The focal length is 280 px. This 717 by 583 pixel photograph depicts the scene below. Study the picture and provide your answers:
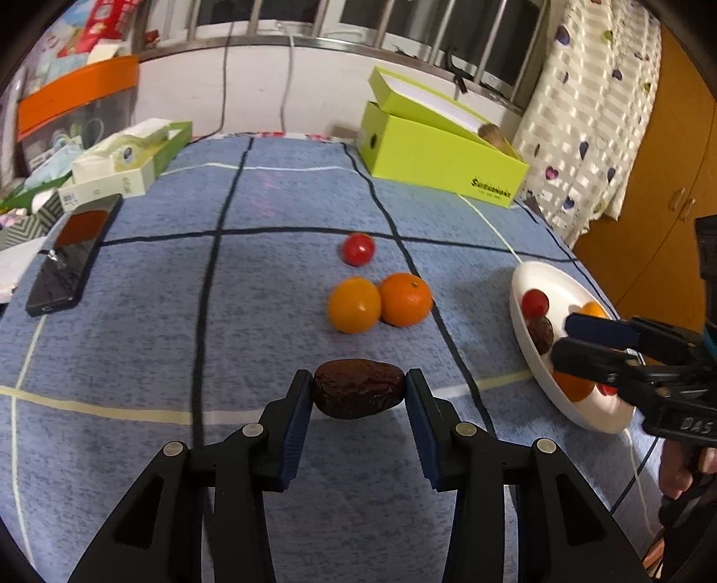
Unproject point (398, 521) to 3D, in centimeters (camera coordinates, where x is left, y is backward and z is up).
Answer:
(-1.9, -10.2, -10.4)

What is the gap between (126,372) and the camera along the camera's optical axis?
11.4 cm

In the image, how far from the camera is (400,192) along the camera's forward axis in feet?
1.105

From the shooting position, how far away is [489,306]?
223 millimetres

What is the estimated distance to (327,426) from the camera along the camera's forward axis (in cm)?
12.9

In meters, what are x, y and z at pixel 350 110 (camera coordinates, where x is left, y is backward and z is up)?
(0.017, -0.521, 0.444)

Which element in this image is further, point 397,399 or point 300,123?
point 300,123

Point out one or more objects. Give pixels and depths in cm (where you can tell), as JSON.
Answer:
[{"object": "dark date", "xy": [356, 394], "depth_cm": 10.6}, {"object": "green box", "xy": [443, 156], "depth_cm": 34.6}, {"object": "white plate", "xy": [529, 286]}, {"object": "small tomato", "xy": [358, 250], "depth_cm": 20.7}, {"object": "blue checked bench", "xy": [134, 341], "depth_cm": 12.8}]

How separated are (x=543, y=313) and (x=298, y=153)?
0.380m

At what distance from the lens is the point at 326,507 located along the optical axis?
10.1 cm

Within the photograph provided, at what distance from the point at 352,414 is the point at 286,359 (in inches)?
2.28

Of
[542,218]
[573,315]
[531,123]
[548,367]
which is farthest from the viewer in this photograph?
[542,218]

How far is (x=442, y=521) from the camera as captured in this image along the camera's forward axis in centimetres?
10.4

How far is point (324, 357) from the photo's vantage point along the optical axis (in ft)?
0.511

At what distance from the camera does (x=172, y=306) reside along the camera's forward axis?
15.2 centimetres

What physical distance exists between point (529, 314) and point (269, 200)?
10.62 inches

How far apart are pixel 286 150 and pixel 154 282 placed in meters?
0.302

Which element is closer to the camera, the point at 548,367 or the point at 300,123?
the point at 548,367
